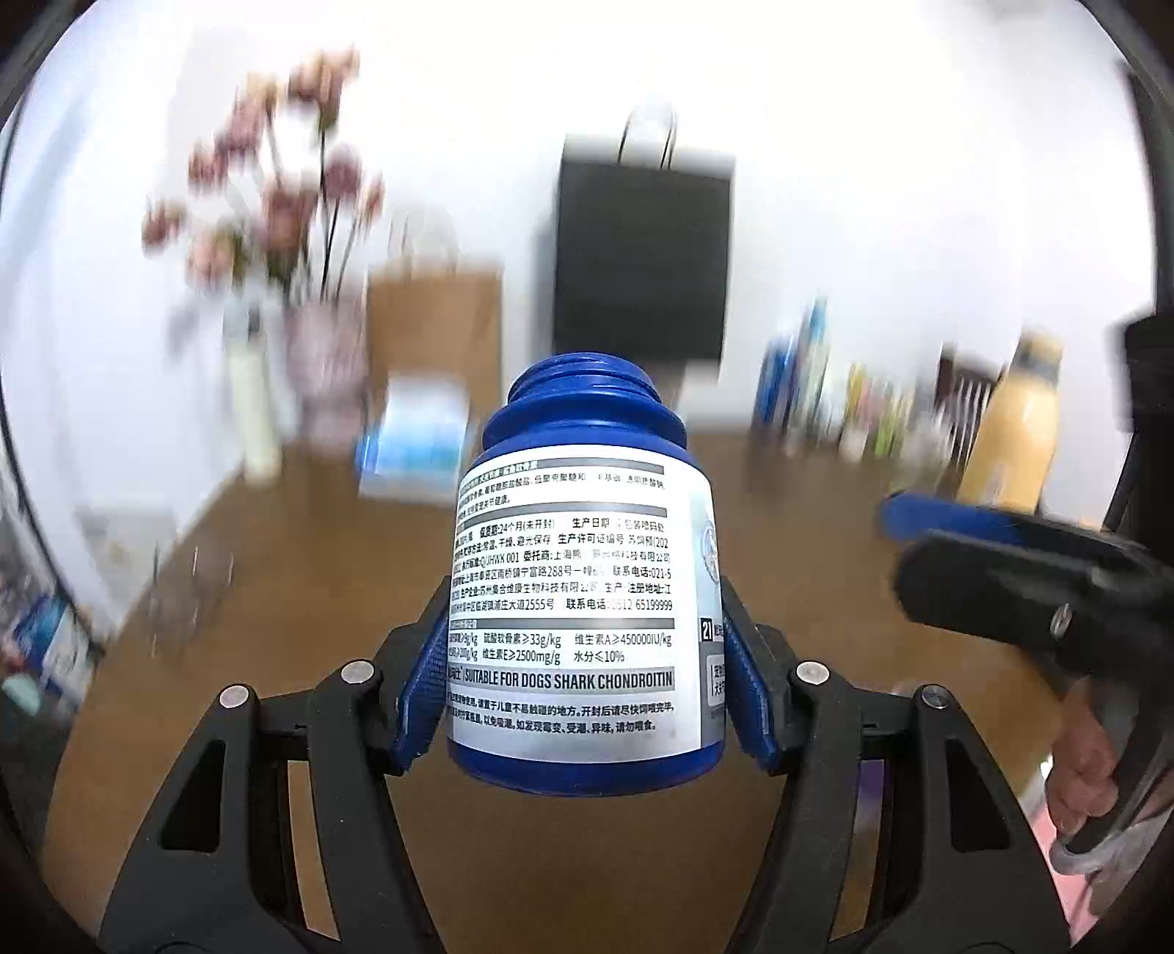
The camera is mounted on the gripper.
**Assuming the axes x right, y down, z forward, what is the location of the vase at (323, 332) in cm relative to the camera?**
[-36.3, -18.7, 54.0]

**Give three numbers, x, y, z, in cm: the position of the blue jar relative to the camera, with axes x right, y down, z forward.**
[0.0, 2.7, 8.1]

